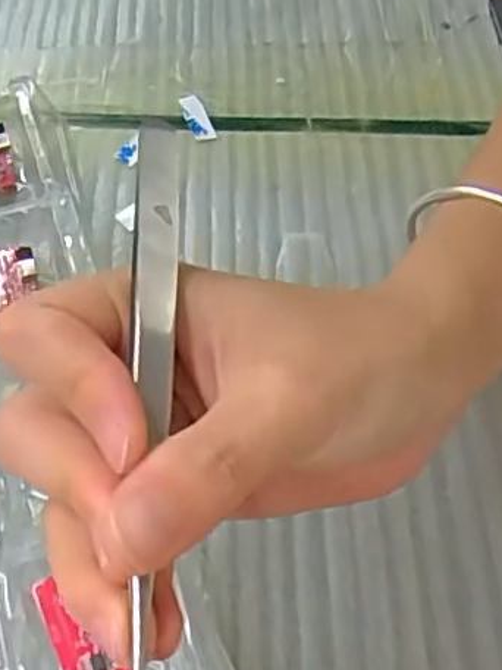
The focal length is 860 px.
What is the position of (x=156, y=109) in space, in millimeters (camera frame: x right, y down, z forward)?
(-43, -103, 382)

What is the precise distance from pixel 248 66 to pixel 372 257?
4.95 inches

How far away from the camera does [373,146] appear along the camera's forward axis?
1.245ft

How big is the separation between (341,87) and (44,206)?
0.16 metres

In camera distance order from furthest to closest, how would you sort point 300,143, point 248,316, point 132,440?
point 300,143 → point 248,316 → point 132,440

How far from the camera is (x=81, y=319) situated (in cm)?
17.3

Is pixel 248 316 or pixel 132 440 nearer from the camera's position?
pixel 132 440

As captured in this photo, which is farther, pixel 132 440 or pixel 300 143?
pixel 300 143

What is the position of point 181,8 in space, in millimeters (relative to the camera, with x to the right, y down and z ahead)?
(-34, -163, 415)

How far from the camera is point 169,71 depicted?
392mm

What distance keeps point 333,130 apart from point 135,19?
0.382 feet

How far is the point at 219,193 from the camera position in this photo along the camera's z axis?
35.5cm

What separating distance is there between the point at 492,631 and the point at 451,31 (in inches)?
10.99

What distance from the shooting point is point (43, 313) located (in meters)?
0.17

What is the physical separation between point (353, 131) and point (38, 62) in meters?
0.15

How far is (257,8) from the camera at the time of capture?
423 millimetres

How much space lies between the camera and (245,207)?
35.2cm

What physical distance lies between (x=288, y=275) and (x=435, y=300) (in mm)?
118

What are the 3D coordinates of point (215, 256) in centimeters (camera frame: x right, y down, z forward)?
(-1.5, -3.1, 33.6)

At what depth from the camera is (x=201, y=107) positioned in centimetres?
38.1

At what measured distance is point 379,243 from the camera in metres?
0.34

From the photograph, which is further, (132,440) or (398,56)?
(398,56)

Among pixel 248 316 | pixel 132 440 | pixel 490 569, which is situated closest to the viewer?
pixel 132 440
